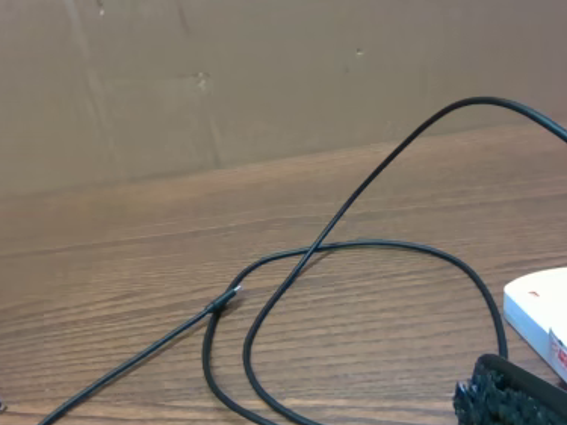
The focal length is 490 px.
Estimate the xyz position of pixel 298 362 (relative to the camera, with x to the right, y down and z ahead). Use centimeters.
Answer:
(0.9, 9.9, 33.2)

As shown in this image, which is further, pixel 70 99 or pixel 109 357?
pixel 70 99

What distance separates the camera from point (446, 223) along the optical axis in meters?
0.441

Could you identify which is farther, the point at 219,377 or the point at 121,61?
the point at 121,61

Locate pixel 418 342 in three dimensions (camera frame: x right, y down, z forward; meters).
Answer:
(0.086, 0.084, 0.331)

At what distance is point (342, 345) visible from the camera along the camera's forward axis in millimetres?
338

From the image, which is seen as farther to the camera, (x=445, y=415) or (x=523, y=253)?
(x=523, y=253)

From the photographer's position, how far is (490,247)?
1.320 ft

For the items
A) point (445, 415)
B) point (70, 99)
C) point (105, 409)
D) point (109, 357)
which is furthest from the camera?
point (70, 99)

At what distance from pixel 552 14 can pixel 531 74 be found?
6.3 centimetres

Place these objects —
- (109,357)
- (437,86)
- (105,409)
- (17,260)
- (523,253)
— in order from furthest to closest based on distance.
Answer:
1. (437,86)
2. (17,260)
3. (523,253)
4. (109,357)
5. (105,409)

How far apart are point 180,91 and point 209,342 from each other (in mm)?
355

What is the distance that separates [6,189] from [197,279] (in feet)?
1.415

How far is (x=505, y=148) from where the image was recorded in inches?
21.18

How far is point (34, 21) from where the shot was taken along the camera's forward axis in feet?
1.880

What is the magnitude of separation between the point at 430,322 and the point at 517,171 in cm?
22.6

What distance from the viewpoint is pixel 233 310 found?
1.271 feet

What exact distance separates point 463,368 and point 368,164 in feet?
0.977

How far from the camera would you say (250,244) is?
0.467m

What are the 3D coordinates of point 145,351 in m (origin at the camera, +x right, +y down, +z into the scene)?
(-0.103, 0.104, 0.359)

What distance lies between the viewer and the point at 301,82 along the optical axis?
0.586m

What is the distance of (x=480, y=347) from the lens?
31.9 centimetres

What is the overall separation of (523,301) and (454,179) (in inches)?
8.38
